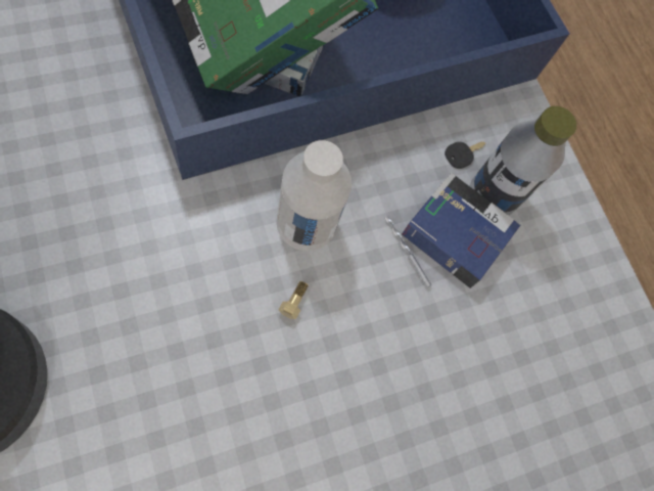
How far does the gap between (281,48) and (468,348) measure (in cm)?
31.4

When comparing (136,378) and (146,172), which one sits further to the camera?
(146,172)

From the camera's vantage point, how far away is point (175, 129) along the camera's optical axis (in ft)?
1.696

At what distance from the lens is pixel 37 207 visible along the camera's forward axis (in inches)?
21.87

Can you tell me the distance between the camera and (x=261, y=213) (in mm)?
582

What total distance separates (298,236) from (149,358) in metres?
0.164

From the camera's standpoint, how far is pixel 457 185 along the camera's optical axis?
23.14 inches

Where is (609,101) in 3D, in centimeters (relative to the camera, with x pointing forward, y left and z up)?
(158.6, -72.7, 36.9)

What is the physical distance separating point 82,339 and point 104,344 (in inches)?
0.76

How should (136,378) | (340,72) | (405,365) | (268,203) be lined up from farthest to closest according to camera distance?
(340,72) > (268,203) > (405,365) > (136,378)

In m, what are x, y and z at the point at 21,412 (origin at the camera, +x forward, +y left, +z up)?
(0.465, 0.230, -0.126)

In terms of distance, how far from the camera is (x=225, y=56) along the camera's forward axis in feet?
1.759

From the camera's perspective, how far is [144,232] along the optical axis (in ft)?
1.838

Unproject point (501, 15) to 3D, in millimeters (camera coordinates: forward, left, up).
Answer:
(689, -195, 257)

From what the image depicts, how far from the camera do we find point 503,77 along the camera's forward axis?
64.4 centimetres

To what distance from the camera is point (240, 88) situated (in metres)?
0.582

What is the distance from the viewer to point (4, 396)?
18.30 inches

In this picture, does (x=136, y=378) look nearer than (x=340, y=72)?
Yes

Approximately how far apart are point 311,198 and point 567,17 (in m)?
1.474

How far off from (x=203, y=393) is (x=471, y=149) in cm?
35.6

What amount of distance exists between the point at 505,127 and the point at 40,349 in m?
0.495

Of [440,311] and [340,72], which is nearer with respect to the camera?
[440,311]

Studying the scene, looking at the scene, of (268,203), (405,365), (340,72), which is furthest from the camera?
(340,72)
